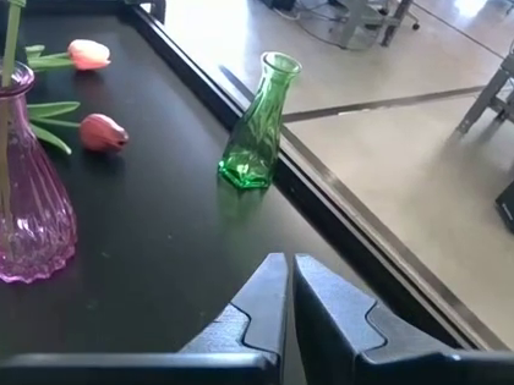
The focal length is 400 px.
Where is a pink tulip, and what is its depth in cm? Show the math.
Location: (88, 53)
Edge pixels: (69, 55), (109, 55)
Size in the image = 109 − 69 = 40 px
Real size ≈ 4.5 cm
Distance = focal length × real size / size in the image = 400 × 4.5 / 40 = 45.0 cm
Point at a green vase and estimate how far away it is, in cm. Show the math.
Location: (250, 157)
Edge pixels: (241, 187), (276, 52)
Size in the image = √((276 − 241)² + (187 − 52)²) = 139 px
Real size ≈ 13.2 cm
Distance = focal length × real size / size in the image = 400 × 13.2 / 139 = 38.0 cm
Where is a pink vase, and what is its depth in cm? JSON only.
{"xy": [21, 224], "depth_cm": 24.8}
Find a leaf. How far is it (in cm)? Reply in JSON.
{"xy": [43, 110], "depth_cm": 39.3}
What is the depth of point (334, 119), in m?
2.299
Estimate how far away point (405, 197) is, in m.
1.956
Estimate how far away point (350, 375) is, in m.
0.063
